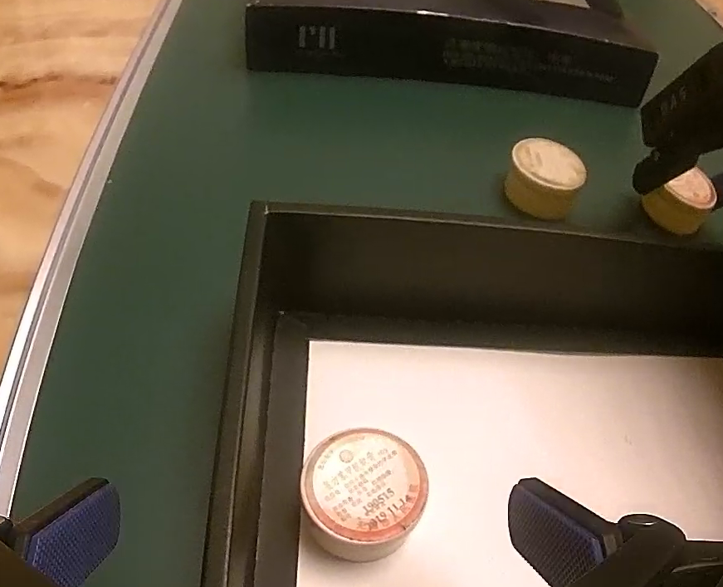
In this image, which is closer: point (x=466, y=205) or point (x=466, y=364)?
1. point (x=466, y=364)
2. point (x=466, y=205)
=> 1. point (x=466, y=364)
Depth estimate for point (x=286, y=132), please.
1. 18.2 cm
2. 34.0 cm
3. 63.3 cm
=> 2. 34.0 cm
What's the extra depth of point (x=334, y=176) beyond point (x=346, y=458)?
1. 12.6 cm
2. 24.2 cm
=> 1. 12.6 cm
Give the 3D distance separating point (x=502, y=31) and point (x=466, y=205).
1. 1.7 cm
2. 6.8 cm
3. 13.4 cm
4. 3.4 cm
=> 3. 13.4 cm
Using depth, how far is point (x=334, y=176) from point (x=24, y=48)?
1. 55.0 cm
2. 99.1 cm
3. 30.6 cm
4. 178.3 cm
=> 3. 30.6 cm
